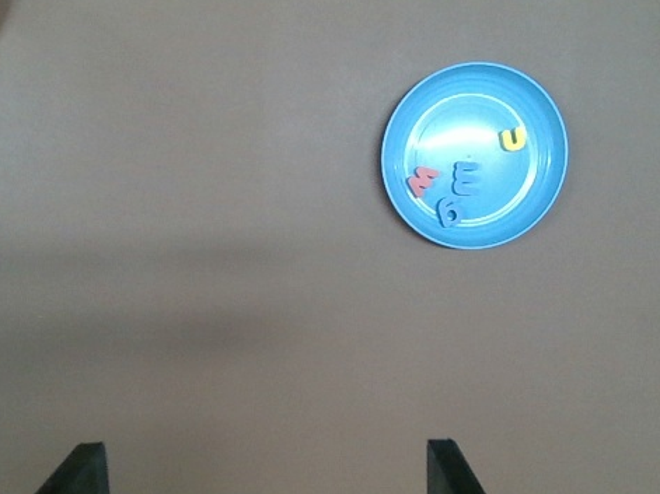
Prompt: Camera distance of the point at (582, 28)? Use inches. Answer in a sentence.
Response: The depth of the point at (582, 28) is 23.3 in.

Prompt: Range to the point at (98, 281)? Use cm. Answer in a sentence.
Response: The distance from the camera to the point at (98, 281) is 62.2 cm.

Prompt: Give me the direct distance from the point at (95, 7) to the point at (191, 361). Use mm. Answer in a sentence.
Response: In the real scene, the point at (95, 7) and the point at (191, 361) are separated by 414 mm, point to point.

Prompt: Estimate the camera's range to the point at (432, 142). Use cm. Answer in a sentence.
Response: In this image, the depth of the point at (432, 142) is roughly 60.2 cm.

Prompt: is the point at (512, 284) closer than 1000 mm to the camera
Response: Yes

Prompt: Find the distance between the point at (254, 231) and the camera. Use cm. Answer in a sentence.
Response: From where the picture was taken, the point at (254, 231) is about 61.7 cm away.

